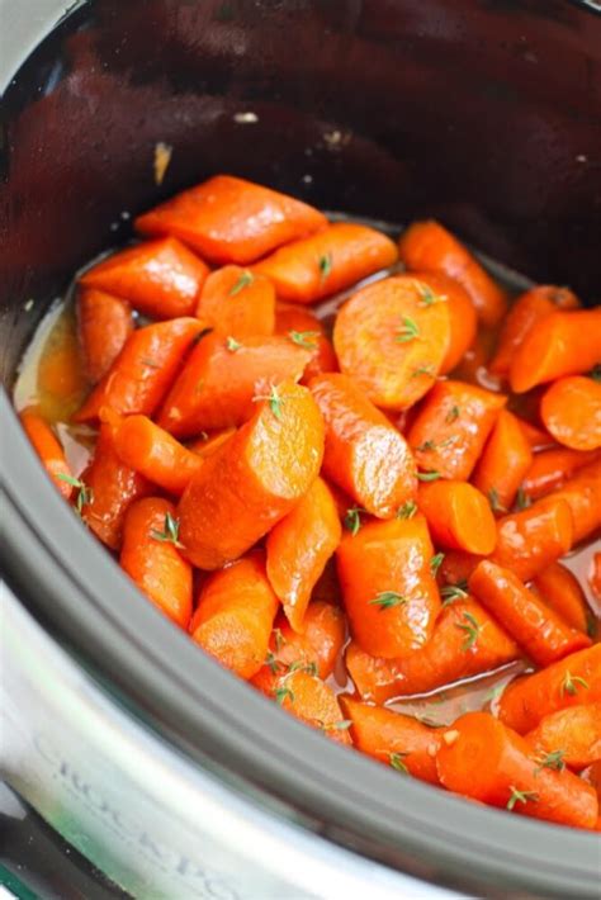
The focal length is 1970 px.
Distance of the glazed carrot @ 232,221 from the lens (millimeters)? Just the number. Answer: 638
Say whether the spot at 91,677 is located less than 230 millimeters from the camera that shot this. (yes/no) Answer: no
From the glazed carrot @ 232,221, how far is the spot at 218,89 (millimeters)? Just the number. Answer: 42
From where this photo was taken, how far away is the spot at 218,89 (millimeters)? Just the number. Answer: 627
